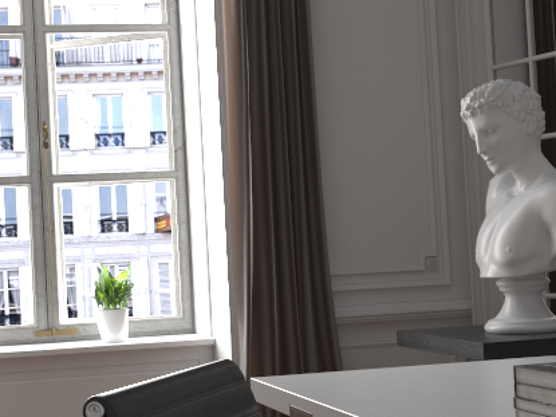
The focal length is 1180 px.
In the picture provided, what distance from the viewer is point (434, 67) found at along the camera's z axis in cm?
555

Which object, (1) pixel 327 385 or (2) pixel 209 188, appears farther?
(2) pixel 209 188

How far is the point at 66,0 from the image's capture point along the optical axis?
8.62 m

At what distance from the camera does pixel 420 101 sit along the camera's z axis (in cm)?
553

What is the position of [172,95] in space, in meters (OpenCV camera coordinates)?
(-0.53, -0.56, 5.87)

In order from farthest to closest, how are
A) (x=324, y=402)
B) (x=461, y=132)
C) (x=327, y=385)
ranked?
1. (x=461, y=132)
2. (x=327, y=385)
3. (x=324, y=402)

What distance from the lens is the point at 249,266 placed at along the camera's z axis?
5.09 metres

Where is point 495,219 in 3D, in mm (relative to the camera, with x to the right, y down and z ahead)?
(787, 40, 4403)

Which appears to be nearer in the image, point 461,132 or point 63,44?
point 461,132

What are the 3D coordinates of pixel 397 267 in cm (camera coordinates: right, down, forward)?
(54, 27, 545)

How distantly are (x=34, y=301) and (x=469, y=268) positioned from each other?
82.7 inches

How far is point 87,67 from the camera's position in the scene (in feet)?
28.3

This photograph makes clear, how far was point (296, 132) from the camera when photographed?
5.20 metres

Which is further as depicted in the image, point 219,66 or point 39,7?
point 39,7

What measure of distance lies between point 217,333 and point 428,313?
96 centimetres

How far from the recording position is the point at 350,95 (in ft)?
17.8

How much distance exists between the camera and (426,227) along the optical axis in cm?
551

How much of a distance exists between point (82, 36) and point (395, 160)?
386cm

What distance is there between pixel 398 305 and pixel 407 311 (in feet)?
0.18

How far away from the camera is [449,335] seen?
4328 mm

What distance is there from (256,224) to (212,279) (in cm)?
49

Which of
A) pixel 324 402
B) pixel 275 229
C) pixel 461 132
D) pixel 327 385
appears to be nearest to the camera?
pixel 324 402

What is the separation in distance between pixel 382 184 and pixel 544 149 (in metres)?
0.75
